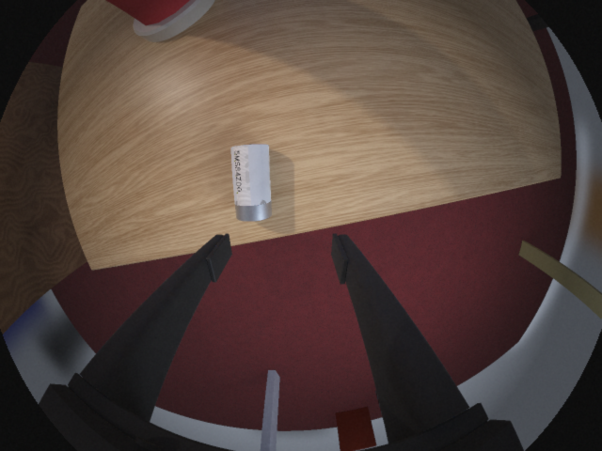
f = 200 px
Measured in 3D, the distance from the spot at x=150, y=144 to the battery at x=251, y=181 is 111 millimeters.
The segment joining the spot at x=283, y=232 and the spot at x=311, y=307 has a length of 1046 millimeters.
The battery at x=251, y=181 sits 119 millimeters from the camera.
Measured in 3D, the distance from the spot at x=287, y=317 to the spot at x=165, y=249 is 1088 millimeters.
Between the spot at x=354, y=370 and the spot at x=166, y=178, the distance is 1897 millimeters.
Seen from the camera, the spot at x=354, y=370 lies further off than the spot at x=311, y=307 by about 284 millimeters.
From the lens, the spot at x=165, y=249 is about 162 millimeters away.
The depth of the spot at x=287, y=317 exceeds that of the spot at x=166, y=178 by 970 millimeters.
